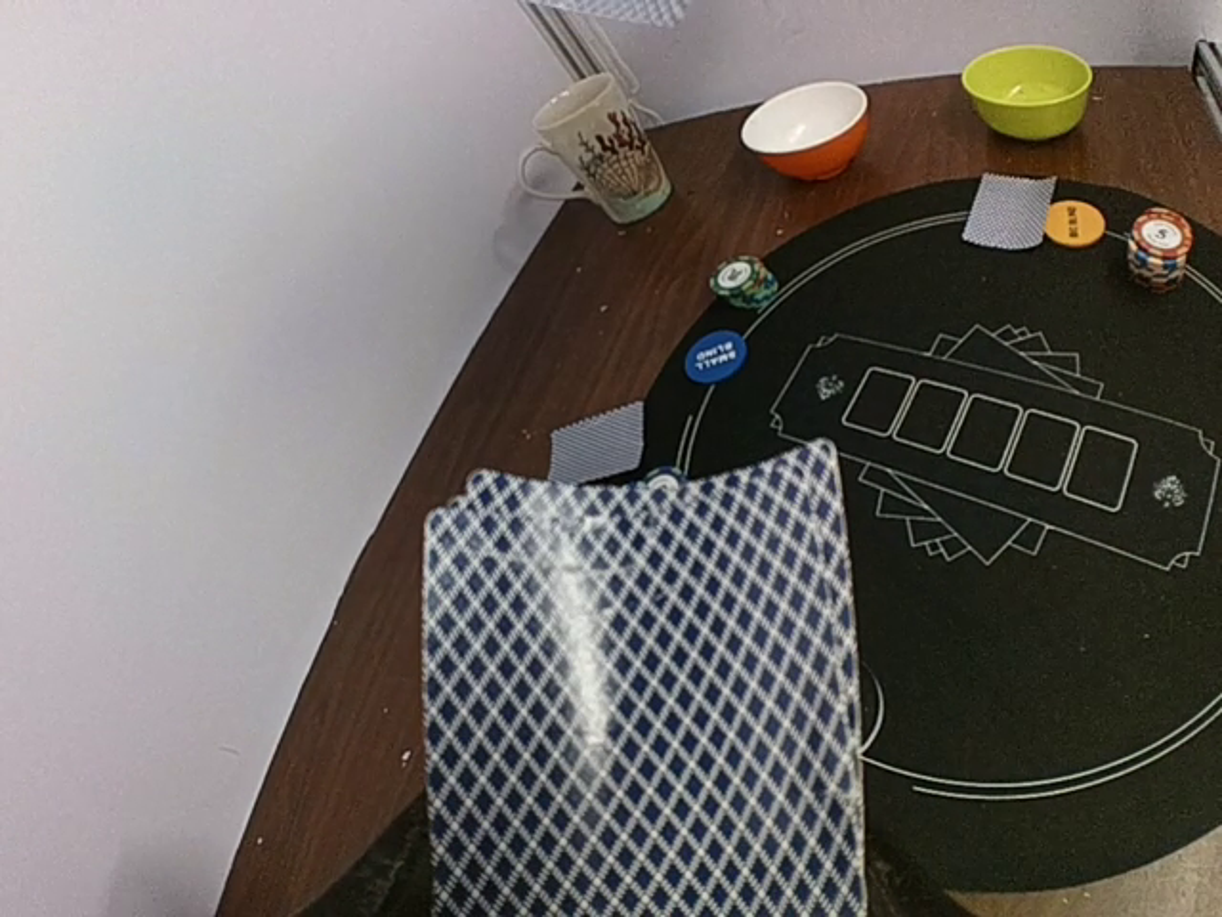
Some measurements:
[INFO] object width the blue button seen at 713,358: 5.0 centimetres
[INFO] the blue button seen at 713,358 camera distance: 45.9 centimetres
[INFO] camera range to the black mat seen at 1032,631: 26.2 centimetres
